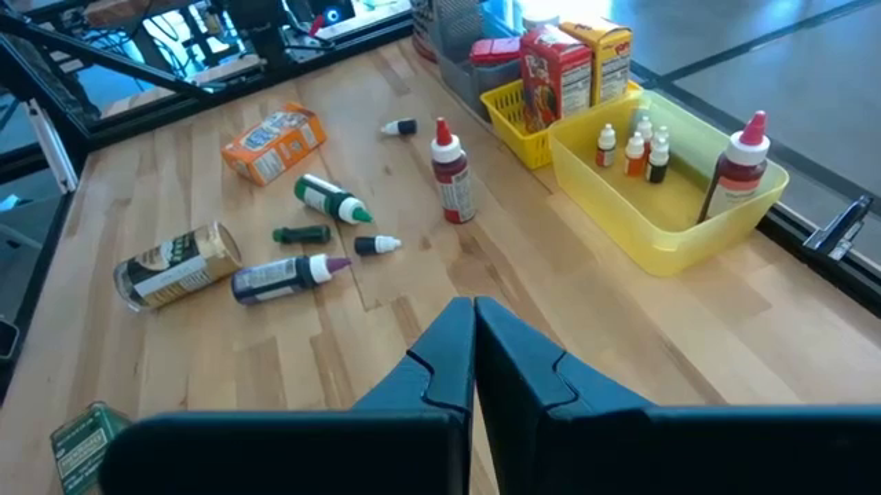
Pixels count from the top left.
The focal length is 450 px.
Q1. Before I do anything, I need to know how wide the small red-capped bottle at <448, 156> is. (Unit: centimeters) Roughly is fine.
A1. 3 cm

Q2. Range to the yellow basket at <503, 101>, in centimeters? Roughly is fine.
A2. 54 cm

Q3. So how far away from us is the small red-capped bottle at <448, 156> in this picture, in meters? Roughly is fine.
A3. 0.42 m

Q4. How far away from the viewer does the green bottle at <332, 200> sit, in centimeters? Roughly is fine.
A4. 50 cm

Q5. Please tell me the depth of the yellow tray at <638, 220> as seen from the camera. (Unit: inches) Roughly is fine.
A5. 14 in

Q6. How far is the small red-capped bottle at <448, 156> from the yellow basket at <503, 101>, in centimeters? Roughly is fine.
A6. 17 cm

